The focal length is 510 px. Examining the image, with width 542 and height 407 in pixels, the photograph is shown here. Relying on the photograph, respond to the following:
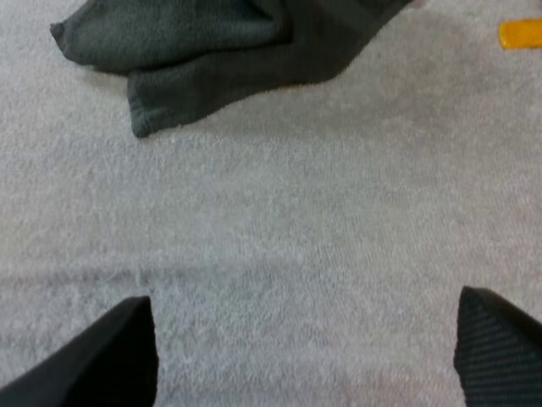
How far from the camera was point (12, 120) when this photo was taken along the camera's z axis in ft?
1.389

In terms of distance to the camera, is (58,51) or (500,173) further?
(58,51)

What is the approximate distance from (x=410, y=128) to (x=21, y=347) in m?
0.275

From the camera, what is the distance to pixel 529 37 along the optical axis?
36.2 centimetres

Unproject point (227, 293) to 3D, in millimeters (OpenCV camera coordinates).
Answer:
(-29, 48, 299)

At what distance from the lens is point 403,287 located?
281 millimetres

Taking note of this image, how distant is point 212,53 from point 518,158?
218mm

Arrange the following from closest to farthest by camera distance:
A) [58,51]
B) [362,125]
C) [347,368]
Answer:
[347,368], [362,125], [58,51]

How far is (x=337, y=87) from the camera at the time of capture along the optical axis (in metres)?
0.372

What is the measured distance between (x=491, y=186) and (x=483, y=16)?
15.4 cm

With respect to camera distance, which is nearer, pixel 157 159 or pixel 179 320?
pixel 179 320

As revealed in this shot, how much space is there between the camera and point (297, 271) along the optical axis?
0.298 meters

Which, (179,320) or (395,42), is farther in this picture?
(395,42)

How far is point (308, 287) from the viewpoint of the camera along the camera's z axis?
29.1cm

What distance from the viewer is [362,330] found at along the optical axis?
0.893 ft

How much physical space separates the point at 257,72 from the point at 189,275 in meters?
0.158

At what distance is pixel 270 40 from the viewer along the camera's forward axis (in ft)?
1.177

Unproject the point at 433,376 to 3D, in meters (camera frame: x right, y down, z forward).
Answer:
(0.076, 0.081, 0.253)

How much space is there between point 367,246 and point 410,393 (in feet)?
0.274

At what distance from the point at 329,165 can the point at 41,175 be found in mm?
213

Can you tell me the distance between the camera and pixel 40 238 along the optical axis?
0.349 metres

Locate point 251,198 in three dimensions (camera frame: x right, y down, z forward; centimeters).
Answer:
(-1.6, -0.8, 33.2)

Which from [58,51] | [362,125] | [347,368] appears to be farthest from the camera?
[58,51]
